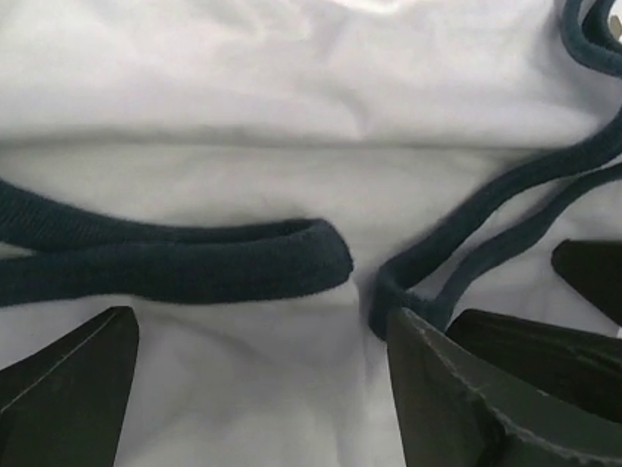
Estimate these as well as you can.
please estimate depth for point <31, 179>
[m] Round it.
The distance between the lens and point <31, 179> is 0.15 m.
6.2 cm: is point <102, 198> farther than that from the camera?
yes
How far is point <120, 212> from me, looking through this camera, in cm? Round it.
The distance from the camera to point <120, 212> is 16 cm.
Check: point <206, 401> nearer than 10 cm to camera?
no
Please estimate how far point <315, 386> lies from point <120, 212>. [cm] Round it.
The real-world distance between point <315, 386> and point <120, 212> is approximately 8 cm.
